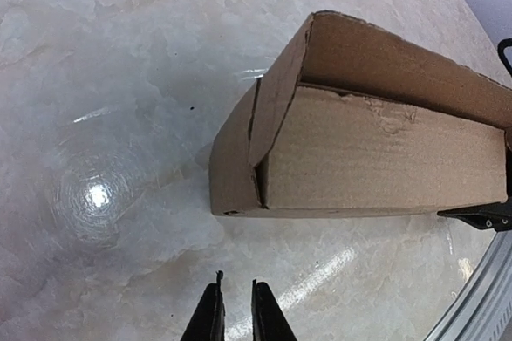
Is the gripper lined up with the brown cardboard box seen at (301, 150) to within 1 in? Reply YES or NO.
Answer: NO.
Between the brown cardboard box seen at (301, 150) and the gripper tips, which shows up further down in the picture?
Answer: The gripper tips.
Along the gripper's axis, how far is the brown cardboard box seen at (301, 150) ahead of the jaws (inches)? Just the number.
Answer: 1.4
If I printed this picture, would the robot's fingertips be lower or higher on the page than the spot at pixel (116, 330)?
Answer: Higher.
